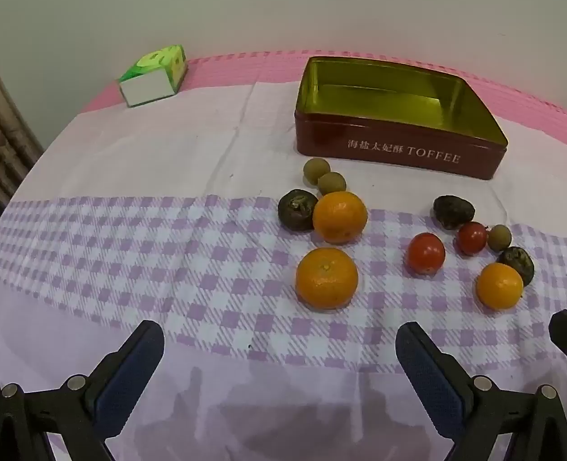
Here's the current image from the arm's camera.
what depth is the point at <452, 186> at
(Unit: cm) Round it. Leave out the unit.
26
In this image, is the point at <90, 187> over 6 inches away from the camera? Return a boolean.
True
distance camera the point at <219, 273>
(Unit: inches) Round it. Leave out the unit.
9
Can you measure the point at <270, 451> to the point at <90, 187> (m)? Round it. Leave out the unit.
0.36
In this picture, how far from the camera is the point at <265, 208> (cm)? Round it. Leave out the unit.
25
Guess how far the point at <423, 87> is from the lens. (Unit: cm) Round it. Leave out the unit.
35
